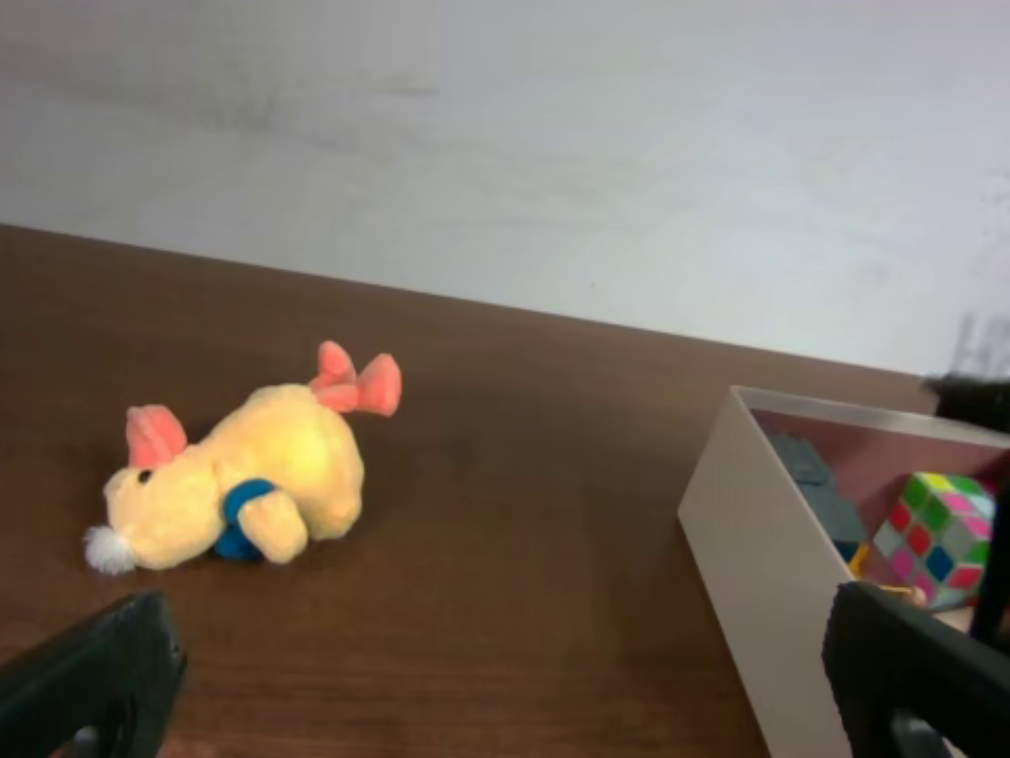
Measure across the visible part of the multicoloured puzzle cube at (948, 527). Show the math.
Real size ≈ 7.2 cm
Endpoints: (912, 585), (978, 482)
Size in pixels = √((978 − 912)² + (585 − 482)²) = 122 px
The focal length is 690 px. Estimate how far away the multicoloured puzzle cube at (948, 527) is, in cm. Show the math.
Distance = focal length × real size / size in pixels = 690 × 7.2 / 122 = 40.7 cm
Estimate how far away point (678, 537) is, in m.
0.394
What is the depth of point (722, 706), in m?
0.300
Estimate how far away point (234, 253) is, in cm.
58.9
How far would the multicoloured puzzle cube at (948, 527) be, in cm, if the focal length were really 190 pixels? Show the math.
Distance = focal length × real size / size in pixels = 190 × 7.2 / 122 = 11.2 cm
